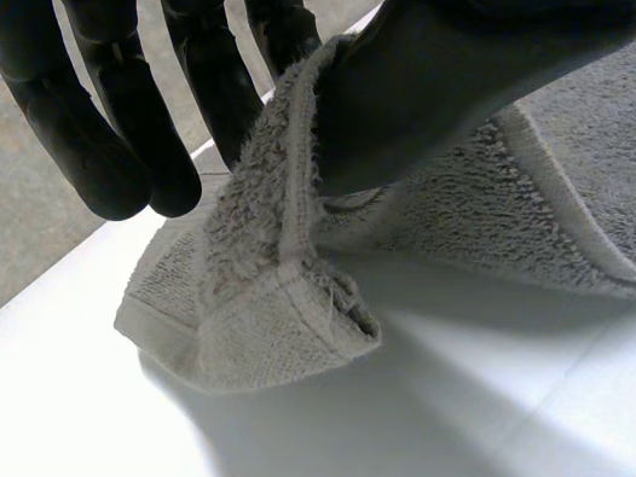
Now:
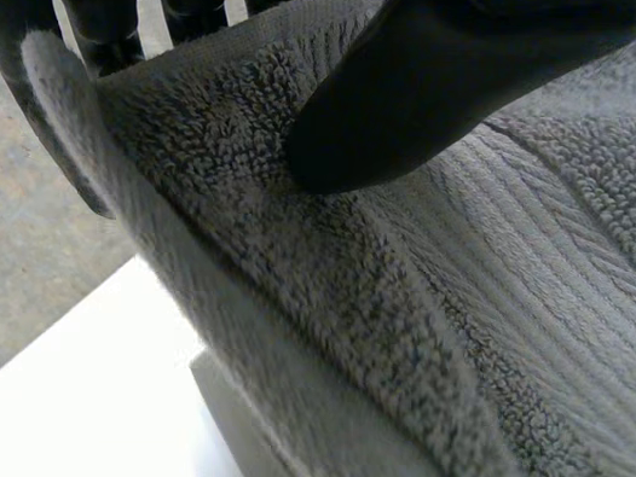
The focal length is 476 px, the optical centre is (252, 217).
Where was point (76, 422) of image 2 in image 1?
[56, 345]
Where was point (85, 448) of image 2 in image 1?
[60, 364]
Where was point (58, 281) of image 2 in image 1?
[52, 231]
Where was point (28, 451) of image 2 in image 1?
[17, 368]
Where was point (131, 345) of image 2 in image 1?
[106, 284]
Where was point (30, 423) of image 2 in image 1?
[21, 348]
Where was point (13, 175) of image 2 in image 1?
[9, 133]
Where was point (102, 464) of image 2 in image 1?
[70, 374]
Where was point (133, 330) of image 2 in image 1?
[110, 271]
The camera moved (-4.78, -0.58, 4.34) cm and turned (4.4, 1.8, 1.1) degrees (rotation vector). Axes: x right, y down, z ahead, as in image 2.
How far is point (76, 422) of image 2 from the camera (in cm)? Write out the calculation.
Match in image 1: (56, 345)
Lens distortion: small
With the camera's turn undone = (56, 345) rotated by (-4.4, -1.8, -1.1) degrees = (36, 391)
Disparity in x = 36 - 76 = -40 px
Pixels from centre = 36 - 252 = -216 px
Depth = (focal length × move right - pixels from centre × move ahead) / disparity = (476 × (-4.78) - (-216) × 4.34) / (-40) = (-2275.28 - (-937.44)) / (-40) = -1337.84 / (-40) = 33.4 cm
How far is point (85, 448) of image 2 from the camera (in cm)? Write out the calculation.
Match in image 1: (60, 364)
Lens distortion: small
With the camera's turn undone = (60, 364) rotated by (-4.4, -1.8, -1.1) degrees = (40, 411)
Disparity in x = 40 - 85 = -45 px
Pixels from centre = 40 - 252 = -212 px
Depth = (focal length × move right - pixels from centre × move ahead) / disparity = (476 × (-4.78) - (-212) × 4.34) / (-45) = (-2275.28 - (-920.08)) / (-45) = -1355.2 / (-45) = 30.1 cm
